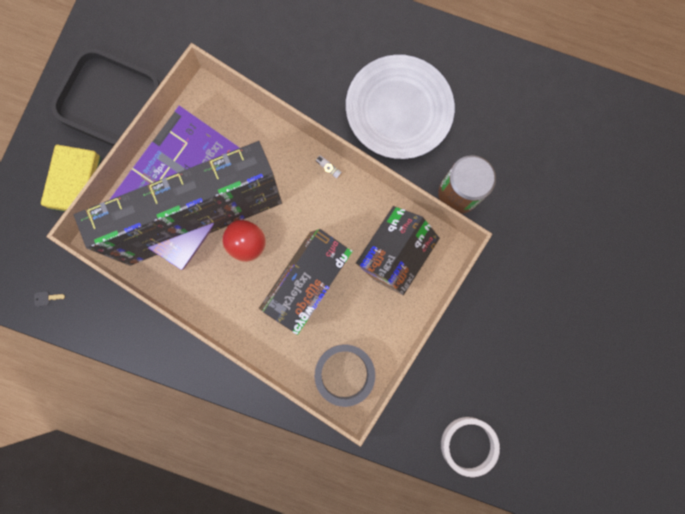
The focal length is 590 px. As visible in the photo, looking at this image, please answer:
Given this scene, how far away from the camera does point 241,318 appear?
100.5 centimetres

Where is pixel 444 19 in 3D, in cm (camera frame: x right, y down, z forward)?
(19.2, -44.5, 110.1)

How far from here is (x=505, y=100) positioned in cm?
108.1

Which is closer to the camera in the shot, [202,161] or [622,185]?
[202,161]

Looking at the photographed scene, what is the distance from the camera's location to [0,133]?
185.7 centimetres

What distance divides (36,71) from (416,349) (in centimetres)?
163.5

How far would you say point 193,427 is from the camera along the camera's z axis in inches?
68.64

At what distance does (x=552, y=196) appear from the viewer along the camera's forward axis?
3.467ft

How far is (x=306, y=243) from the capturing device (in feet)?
3.147

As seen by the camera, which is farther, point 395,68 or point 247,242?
point 395,68

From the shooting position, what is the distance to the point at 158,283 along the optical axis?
1.010 m

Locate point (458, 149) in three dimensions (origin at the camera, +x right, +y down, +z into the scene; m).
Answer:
(0.210, -0.194, 1.064)

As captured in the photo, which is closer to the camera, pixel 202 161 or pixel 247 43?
pixel 202 161

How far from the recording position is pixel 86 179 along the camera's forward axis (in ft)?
3.299

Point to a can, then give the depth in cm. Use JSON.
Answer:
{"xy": [467, 183], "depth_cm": 94.1}

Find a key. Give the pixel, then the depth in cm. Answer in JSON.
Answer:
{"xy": [45, 298], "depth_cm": 100.0}

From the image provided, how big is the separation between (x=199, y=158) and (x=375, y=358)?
0.446 metres

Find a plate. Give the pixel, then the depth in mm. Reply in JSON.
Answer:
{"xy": [400, 106], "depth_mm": 1069}

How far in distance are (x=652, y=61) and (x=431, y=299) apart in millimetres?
1477

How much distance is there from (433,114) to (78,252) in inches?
25.82
